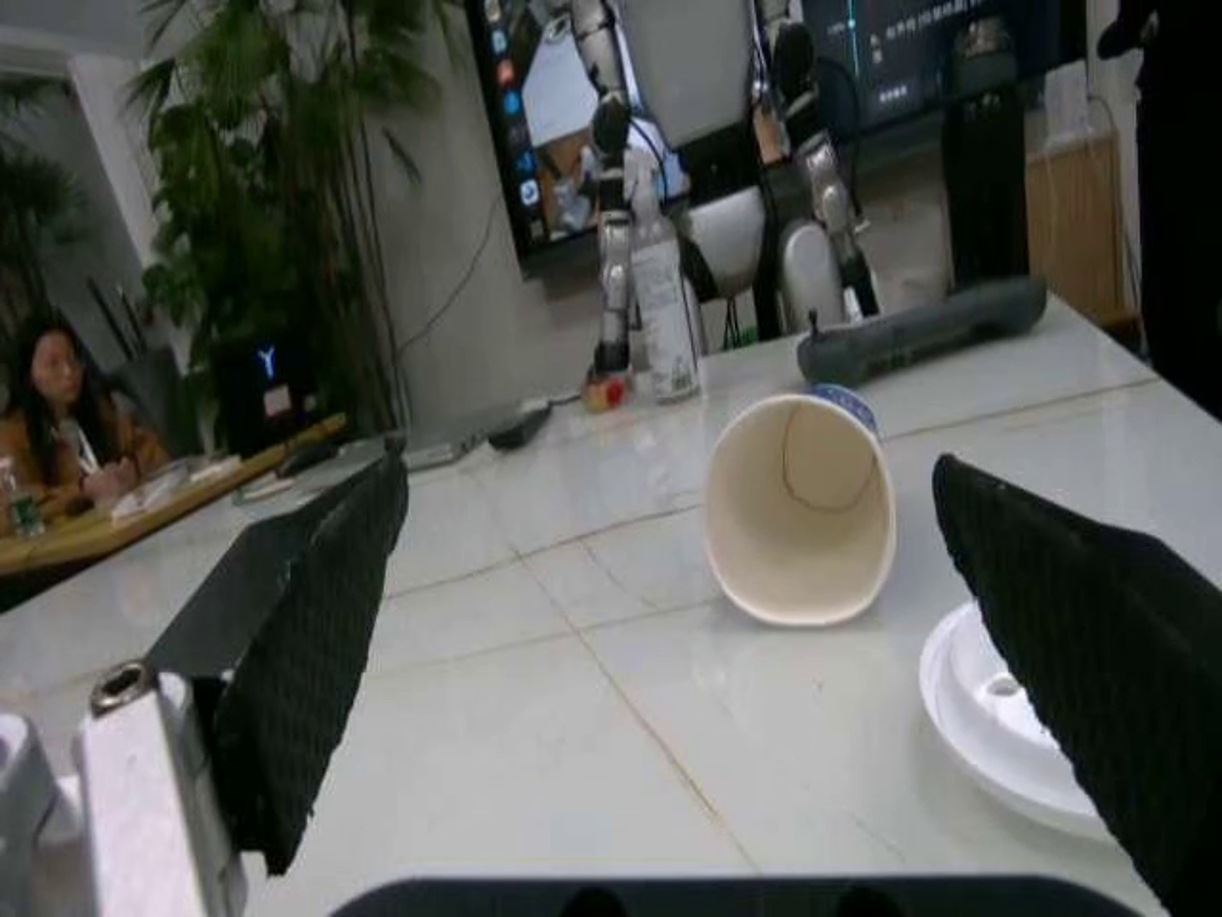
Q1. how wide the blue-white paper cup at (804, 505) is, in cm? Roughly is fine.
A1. 9 centimetres.

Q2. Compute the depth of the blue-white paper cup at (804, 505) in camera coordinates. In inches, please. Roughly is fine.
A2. 12 inches.

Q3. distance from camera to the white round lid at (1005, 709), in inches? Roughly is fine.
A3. 8 inches.

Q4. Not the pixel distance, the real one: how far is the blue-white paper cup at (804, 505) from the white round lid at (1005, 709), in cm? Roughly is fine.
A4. 12 centimetres.

